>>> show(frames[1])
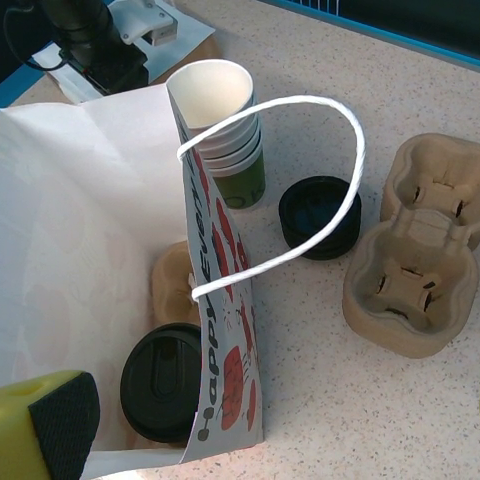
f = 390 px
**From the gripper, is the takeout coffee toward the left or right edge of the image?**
Left.

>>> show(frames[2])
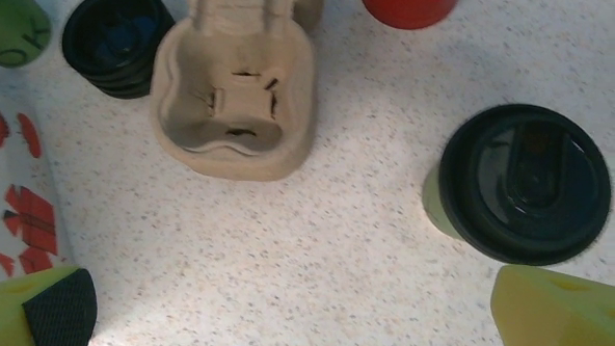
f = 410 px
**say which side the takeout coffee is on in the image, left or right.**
Right.

